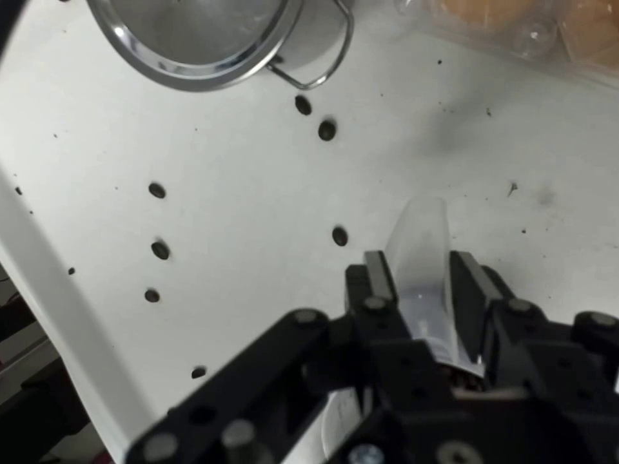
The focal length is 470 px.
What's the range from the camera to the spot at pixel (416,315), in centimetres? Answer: 16
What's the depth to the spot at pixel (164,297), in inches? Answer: 13
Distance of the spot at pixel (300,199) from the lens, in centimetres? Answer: 25
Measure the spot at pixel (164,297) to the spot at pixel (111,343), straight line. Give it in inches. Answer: 3
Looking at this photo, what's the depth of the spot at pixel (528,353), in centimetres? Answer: 10
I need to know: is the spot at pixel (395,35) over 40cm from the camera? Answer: no
